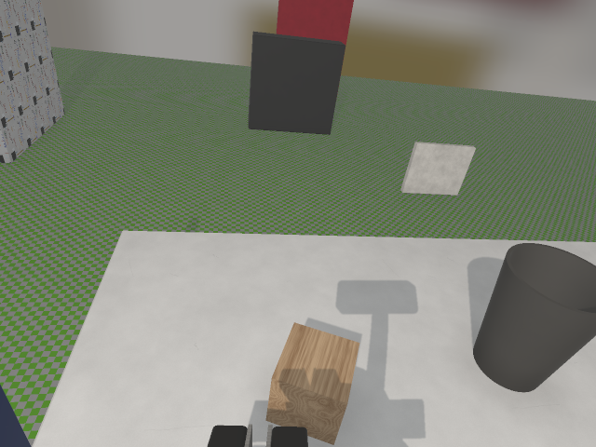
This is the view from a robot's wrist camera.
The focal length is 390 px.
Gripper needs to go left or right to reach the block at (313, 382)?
right
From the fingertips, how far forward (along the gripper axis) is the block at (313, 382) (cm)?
11.4 cm
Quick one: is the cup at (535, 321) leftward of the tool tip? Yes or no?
no
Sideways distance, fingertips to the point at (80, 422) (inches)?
5.6 in left
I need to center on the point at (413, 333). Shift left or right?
right
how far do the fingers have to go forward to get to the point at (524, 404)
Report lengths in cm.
17.3 cm
